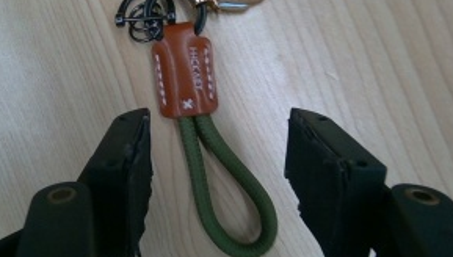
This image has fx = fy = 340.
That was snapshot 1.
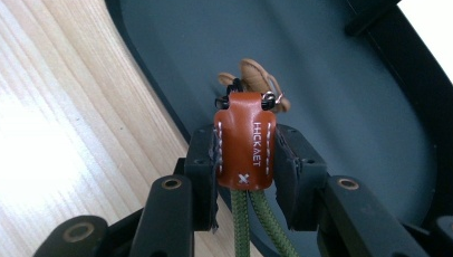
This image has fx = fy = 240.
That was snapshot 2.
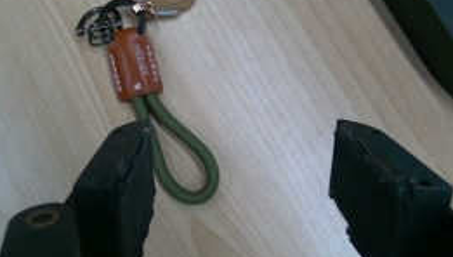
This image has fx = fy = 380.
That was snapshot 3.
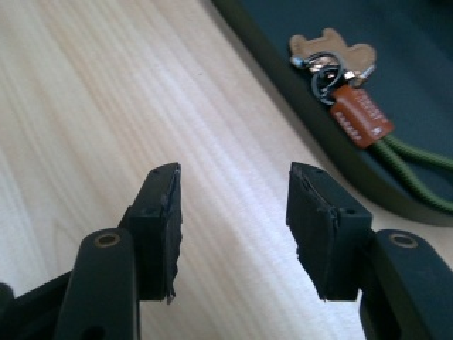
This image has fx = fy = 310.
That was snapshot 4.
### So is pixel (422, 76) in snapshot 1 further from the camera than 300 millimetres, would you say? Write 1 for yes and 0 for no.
0

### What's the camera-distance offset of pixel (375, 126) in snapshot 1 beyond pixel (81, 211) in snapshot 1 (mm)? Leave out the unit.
98

